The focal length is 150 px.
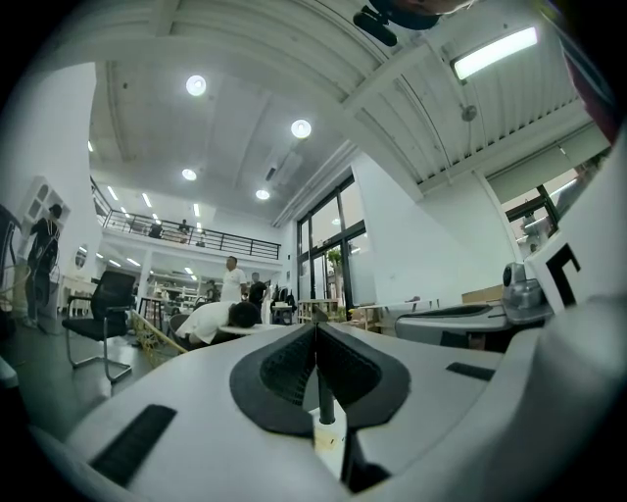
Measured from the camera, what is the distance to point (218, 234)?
481.1 cm

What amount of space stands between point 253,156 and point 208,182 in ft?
6.785

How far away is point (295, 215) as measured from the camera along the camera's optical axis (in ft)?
18.032

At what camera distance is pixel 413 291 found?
2.019 m

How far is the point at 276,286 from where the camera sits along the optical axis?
16.956ft

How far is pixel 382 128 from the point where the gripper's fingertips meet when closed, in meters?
1.951

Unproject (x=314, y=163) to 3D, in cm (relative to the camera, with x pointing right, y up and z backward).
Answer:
(-0.8, 276.2, -422.3)

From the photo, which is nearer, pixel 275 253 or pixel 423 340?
pixel 423 340

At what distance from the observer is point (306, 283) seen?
195.27 inches

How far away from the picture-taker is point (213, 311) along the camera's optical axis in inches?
33.62

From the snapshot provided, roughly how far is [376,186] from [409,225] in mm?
1138

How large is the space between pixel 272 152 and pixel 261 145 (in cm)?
46.9

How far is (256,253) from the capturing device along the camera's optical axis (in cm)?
541.9

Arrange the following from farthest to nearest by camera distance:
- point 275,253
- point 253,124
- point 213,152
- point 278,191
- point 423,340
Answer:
point 275,253
point 278,191
point 213,152
point 253,124
point 423,340

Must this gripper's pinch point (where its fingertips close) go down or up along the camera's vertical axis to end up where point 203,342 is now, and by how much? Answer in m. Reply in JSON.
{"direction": "down", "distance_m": 0.552}

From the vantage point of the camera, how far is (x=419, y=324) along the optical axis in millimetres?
104

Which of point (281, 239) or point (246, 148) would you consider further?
point (281, 239)

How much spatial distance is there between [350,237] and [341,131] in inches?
106.92

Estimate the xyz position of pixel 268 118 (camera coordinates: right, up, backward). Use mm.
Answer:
(-1182, 3405, -2917)

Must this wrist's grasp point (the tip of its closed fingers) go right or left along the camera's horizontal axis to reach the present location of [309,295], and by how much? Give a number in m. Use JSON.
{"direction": "left", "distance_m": 0.209}

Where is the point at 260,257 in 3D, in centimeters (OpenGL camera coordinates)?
(-204.4, -23.0, -527.1)

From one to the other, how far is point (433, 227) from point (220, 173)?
19.830 ft

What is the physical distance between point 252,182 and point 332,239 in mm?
3542

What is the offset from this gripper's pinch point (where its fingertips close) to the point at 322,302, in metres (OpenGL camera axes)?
(0.119, -0.803, -2.268)

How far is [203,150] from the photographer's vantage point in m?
3.322

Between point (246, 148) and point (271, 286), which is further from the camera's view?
point (271, 286)

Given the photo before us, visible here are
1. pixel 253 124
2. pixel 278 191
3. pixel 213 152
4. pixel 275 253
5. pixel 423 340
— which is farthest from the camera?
pixel 275 253
